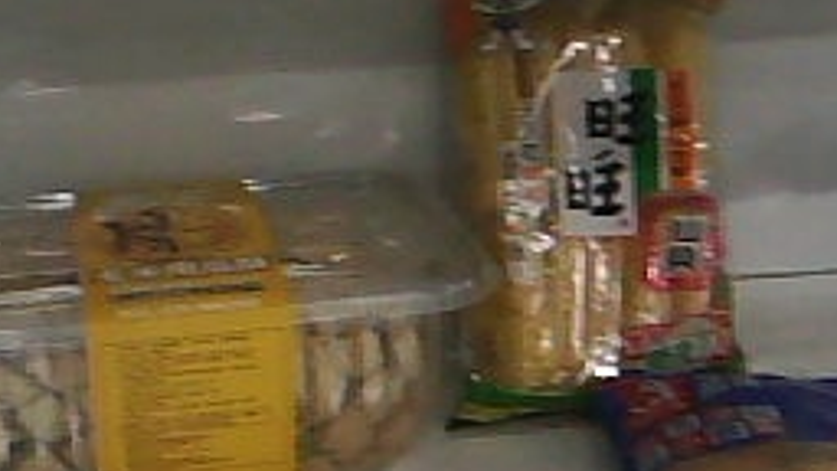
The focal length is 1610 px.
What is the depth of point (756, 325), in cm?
78.2
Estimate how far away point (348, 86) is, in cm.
72.0
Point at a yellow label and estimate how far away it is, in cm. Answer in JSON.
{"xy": [194, 318], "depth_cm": 57.1}
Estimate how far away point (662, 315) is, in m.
0.687
